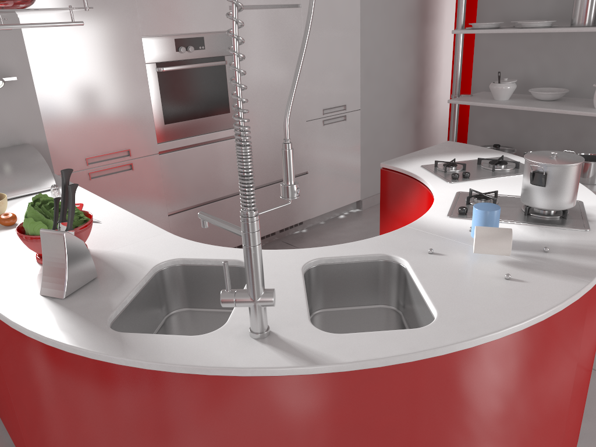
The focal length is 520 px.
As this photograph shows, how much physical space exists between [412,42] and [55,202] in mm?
3704

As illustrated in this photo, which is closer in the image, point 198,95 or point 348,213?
point 198,95

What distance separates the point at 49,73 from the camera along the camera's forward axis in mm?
2557

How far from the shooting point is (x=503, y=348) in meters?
1.21

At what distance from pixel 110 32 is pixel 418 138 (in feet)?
9.76

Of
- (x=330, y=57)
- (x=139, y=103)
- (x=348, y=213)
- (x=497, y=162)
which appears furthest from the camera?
(x=348, y=213)

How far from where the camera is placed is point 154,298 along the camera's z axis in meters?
1.58

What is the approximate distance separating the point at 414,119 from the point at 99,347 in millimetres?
4003

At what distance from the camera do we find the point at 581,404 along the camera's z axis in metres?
1.66

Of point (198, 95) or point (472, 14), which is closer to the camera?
point (198, 95)

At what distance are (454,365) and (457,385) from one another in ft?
0.20

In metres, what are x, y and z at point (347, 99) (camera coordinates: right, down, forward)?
(0.38, -0.97, 4.03)

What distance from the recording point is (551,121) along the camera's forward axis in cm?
406

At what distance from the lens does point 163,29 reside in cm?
290

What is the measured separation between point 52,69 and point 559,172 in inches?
91.6

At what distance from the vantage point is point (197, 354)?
45.4 inches

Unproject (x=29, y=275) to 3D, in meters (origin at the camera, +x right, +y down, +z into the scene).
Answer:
(-0.82, 0.16, 1.57)

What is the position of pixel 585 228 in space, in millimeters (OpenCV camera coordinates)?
(941, 16, 1688)

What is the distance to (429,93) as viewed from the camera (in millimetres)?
4747

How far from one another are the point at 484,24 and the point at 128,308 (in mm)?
3362

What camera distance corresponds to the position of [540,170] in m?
1.73

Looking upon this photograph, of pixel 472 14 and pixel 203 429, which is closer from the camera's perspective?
pixel 203 429

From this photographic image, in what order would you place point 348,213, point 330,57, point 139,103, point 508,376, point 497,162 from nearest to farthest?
point 508,376 → point 497,162 → point 139,103 → point 330,57 → point 348,213
